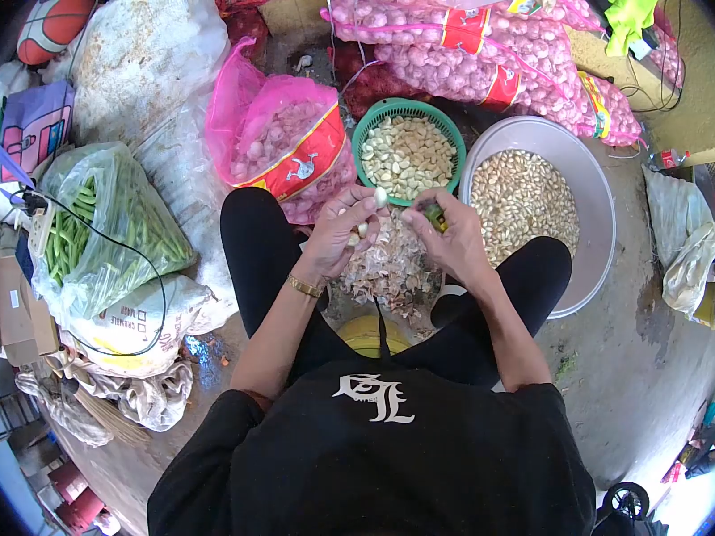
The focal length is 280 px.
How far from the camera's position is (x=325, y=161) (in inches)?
21.40

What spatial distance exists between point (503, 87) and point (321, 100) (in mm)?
511

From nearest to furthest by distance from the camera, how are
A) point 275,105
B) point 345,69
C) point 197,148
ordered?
point 197,148, point 275,105, point 345,69

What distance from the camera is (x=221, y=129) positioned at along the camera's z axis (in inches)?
18.96

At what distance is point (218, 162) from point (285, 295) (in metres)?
0.363

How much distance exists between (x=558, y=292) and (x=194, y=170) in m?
0.690

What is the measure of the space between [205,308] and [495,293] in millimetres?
639

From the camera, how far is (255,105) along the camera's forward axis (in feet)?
1.672

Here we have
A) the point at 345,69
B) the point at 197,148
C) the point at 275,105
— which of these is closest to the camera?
the point at 197,148

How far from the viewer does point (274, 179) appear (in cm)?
53.8

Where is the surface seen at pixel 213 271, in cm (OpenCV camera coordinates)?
(-33.1, 0.9, 57.3)

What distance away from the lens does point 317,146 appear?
522 millimetres

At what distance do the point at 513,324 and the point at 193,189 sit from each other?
1.918ft

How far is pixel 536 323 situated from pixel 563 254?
5.01 inches

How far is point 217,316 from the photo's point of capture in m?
0.670

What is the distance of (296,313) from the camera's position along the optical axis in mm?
347

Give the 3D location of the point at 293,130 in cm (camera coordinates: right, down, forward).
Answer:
(-14.4, -30.6, 54.8)

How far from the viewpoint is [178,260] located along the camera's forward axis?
46.9cm

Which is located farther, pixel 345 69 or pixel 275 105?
pixel 345 69

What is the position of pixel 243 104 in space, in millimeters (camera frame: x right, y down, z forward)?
(-254, -360, 493)

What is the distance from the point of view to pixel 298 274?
0.346 metres

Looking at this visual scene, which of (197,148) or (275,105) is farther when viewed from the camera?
(275,105)
